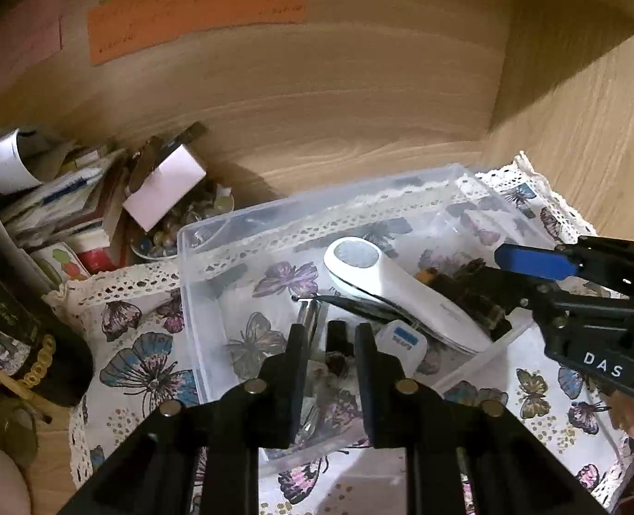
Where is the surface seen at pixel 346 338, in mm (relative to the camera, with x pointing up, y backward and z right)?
(-56, -191, 20)

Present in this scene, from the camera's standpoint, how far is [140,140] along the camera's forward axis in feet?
0.728

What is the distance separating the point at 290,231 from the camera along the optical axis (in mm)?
259

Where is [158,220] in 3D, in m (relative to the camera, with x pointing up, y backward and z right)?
(0.031, -0.206, -0.131)

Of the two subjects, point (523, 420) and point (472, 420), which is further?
point (523, 420)

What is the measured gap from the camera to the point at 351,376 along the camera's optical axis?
0.178 meters

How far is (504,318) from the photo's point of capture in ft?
0.563

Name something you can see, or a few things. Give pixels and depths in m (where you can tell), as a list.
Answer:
- white carton (162, 189): 0.197 m
- blue label (402, 335): 0.157 m
- clear plastic box (185, 248)

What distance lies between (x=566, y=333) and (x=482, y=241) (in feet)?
0.665

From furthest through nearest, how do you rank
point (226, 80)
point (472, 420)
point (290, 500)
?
point (226, 80) > point (290, 500) > point (472, 420)

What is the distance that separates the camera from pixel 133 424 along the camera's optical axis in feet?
0.468

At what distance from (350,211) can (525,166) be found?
277 millimetres

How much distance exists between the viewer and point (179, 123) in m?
0.229

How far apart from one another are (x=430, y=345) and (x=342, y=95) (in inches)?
10.32

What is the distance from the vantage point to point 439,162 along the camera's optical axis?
389 millimetres

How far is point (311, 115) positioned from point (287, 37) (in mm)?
92

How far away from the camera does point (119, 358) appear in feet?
0.554

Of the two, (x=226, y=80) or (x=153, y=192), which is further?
(x=226, y=80)
